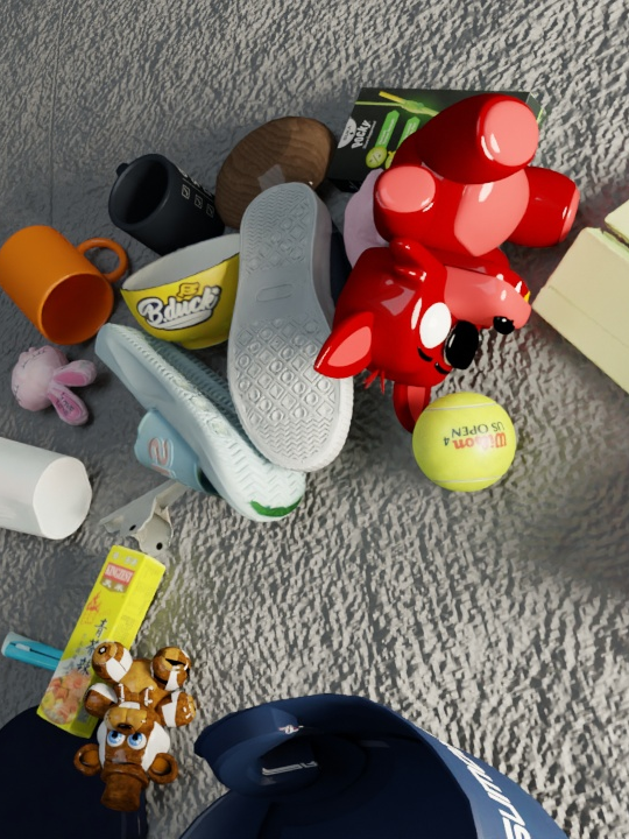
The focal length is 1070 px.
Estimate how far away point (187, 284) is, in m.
0.836
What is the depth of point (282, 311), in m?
0.751
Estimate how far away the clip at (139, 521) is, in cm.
87.9
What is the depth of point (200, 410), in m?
0.793
